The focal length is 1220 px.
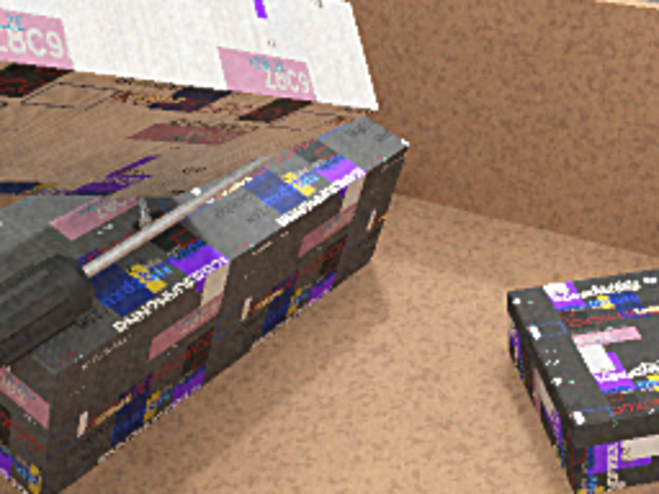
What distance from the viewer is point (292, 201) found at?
1.562 ft

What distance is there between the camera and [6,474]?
439 millimetres

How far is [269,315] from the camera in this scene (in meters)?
0.503

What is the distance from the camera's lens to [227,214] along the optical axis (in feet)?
1.517

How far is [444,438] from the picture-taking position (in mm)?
445
